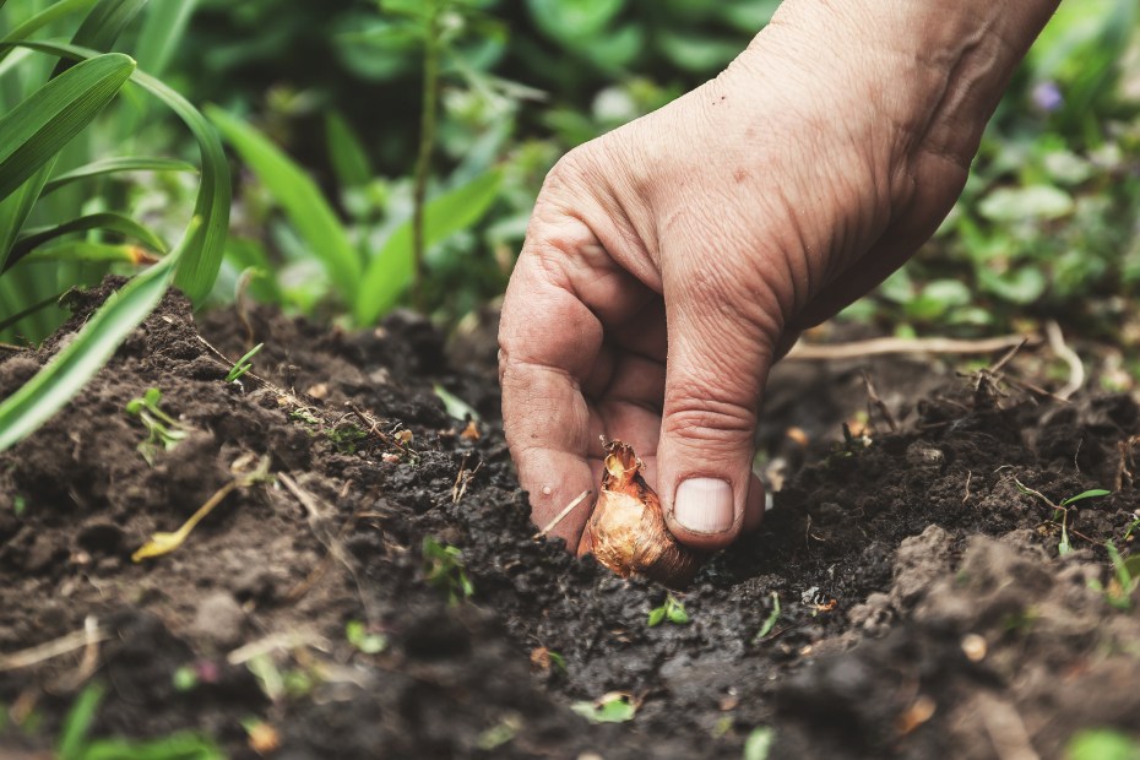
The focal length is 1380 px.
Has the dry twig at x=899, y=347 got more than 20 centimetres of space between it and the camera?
yes
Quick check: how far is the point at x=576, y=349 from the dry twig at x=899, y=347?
roughly 11.5 centimetres
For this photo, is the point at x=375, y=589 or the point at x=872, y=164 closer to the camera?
the point at x=375, y=589
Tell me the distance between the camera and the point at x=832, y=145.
roughly 23.4 centimetres
